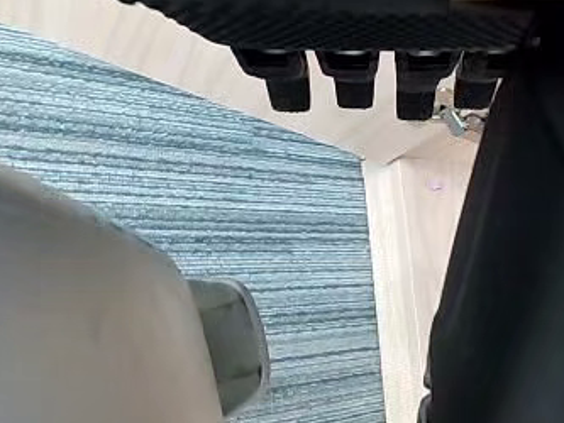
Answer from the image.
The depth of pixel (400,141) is 46.8 cm.
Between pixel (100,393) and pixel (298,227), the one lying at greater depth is pixel (298,227).
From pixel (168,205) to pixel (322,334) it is 19.0 cm.
